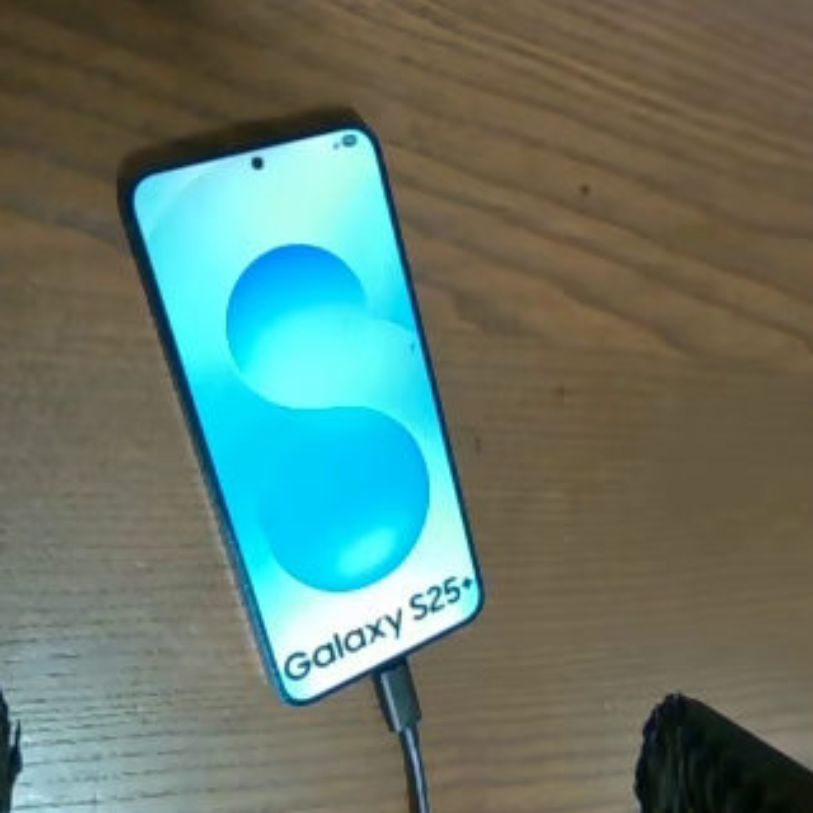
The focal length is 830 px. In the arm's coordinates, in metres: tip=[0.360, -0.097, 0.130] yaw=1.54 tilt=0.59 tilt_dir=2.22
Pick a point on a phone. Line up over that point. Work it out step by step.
Phone: at (260, 222)
Spot straight below the gripper: (79, 534)
Gap right in the image ~ 0.045 m
Gap up in the image ~ 0.083 m
Image right, in the arm's axes = (cos(yaw), sin(yaw)) = (cos(1.54), sin(1.54)) = (0.031, 1.000)
Image up, in the arm's axes = (-sin(yaw), cos(yaw)) = (-1.000, 0.031)
Move = gap right * image right + gap up * image up = 0.045 * (0.031, 1.000) + 0.083 * (-1.000, 0.031) = (-0.082, 0.048) m
Goal = tip + move = (0.360, -0.097) + (-0.082, 0.048) = (0.278, -0.049) m
Length of the move = sqrt((-0.082)**2 + 0.048**2) = 0.095 m
Lined up before moving (within 0.02 m)? 0.095 >= 0.02, so no
